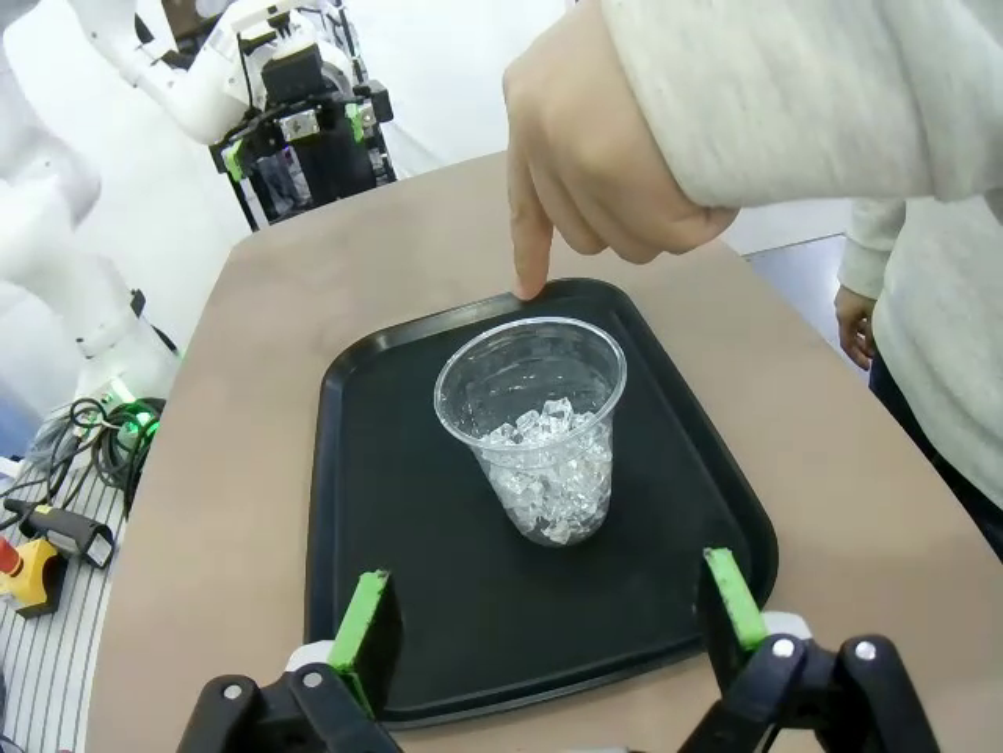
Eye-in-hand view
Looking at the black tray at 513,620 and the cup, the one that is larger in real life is the black tray.
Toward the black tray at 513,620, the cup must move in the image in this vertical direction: down.
